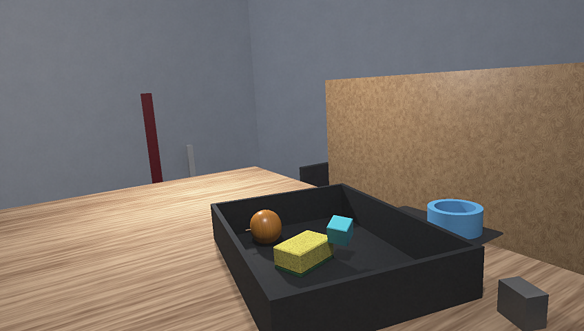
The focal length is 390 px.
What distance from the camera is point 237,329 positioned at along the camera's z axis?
495 millimetres

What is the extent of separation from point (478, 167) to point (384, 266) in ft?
2.006

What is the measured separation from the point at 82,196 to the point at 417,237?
1.020 meters

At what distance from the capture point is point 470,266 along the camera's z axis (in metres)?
0.514

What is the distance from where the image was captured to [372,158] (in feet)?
4.792

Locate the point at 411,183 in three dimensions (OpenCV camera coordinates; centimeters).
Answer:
(40.3, 5.9, 131.3)

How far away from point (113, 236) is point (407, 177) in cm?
92.3

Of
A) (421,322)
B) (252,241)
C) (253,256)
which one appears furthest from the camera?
(252,241)

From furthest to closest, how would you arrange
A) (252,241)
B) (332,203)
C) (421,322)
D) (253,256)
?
(332,203) → (252,241) → (253,256) → (421,322)

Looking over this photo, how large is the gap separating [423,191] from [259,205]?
679 mm

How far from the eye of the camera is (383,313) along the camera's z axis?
1.560ft

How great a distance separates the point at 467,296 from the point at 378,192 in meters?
0.945

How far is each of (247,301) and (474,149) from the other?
0.832 metres

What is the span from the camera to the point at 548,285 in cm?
55.3

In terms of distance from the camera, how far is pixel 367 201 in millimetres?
774

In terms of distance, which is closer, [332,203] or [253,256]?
[253,256]

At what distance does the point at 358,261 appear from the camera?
0.657 meters

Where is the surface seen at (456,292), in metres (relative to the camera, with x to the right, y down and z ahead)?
(0.218, 0.168, 0.514)

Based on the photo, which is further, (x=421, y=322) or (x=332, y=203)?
(x=332, y=203)

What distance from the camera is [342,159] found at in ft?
5.305

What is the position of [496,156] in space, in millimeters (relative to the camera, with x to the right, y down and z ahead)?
(547, -25, 1041)

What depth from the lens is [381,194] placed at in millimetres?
1446

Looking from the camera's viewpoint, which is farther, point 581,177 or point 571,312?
point 581,177
